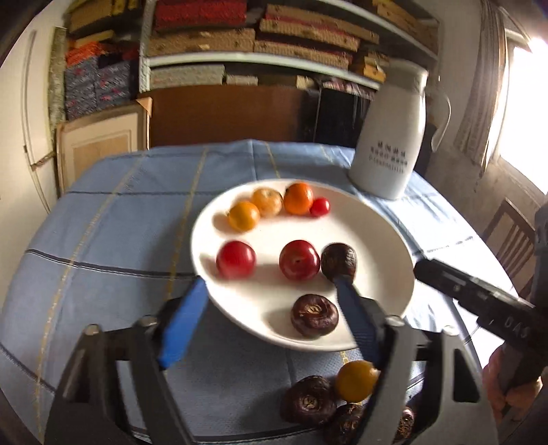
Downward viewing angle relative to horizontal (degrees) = 39
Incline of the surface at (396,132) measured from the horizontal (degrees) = 77
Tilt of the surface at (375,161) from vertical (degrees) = 1
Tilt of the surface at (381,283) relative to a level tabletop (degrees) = 20
